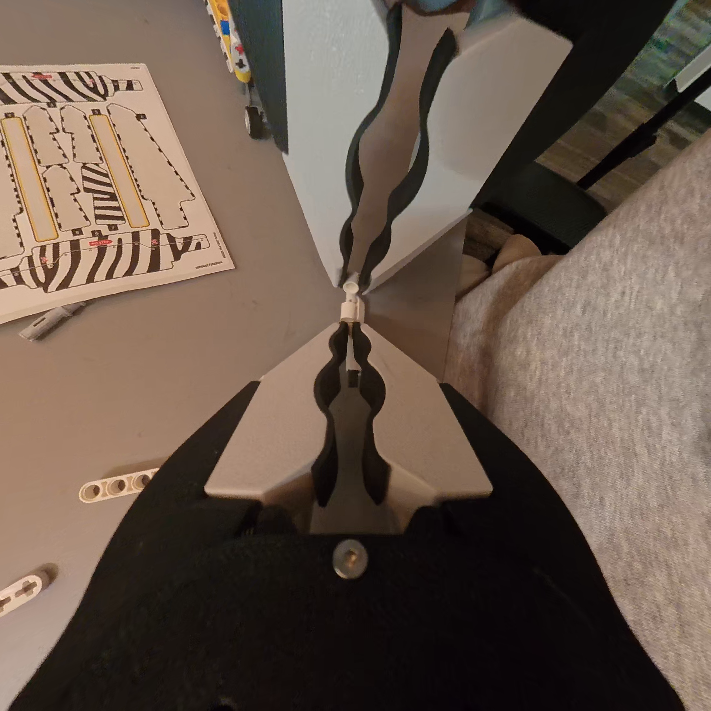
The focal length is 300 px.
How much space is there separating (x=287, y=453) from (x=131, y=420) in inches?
3.72

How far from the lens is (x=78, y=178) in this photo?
0.146 metres

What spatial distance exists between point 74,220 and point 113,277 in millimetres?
35

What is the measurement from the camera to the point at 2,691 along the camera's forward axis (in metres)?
0.096

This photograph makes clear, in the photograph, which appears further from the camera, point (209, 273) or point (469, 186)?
point (209, 273)

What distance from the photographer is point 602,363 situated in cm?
13.8

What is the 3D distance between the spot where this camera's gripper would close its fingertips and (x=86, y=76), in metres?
0.204

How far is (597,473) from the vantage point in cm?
12.1

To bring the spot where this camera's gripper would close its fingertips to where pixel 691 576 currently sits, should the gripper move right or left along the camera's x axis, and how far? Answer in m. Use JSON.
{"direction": "right", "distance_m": 0.115}

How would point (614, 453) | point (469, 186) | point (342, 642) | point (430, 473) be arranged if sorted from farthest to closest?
point (614, 453)
point (469, 186)
point (430, 473)
point (342, 642)

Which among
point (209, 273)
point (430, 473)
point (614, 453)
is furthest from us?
point (209, 273)

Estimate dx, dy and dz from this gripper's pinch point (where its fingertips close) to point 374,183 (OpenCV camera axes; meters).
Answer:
(0.013, -0.101, 0.047)

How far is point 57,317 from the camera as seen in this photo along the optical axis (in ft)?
0.416

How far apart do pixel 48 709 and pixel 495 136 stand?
13.6 cm

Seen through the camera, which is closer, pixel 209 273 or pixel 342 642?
pixel 342 642

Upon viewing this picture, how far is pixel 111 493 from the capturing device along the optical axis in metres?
0.112

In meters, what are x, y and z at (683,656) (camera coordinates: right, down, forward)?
(0.101, 0.093, 0.092)

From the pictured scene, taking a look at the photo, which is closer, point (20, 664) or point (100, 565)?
point (100, 565)

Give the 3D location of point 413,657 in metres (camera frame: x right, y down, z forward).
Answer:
(0.008, 0.041, 0.040)

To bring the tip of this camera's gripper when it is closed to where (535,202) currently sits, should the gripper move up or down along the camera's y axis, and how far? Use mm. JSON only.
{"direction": "up", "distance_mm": 153}

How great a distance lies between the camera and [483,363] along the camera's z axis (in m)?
0.203

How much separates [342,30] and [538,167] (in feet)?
1.233

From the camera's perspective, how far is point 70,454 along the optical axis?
11.7 centimetres

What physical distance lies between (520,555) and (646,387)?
123mm

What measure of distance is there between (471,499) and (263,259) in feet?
0.491

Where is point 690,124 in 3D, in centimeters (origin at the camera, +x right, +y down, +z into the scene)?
(232.2, -160.1, 206.8)

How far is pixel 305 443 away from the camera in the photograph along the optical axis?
75 mm
